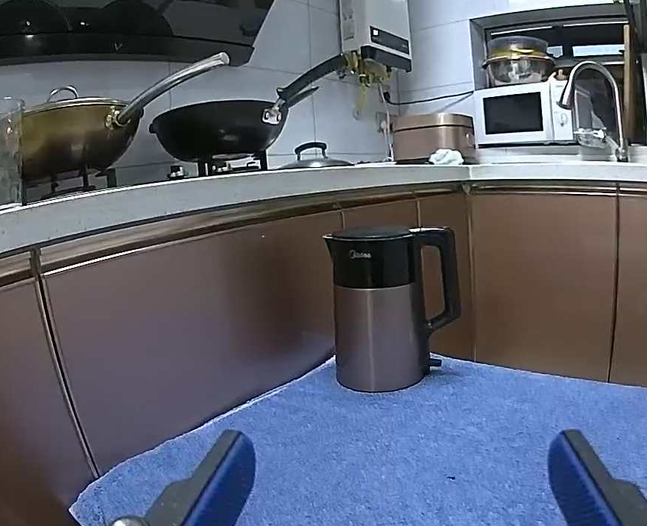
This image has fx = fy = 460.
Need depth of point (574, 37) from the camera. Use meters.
1.569 meters
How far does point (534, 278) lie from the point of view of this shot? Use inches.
48.2 inches
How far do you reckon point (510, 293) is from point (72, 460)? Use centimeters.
120.3 centimeters
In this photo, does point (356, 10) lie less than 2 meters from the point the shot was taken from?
yes
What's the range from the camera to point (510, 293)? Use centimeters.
128.2 centimeters
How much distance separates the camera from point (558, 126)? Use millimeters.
1519 millimeters
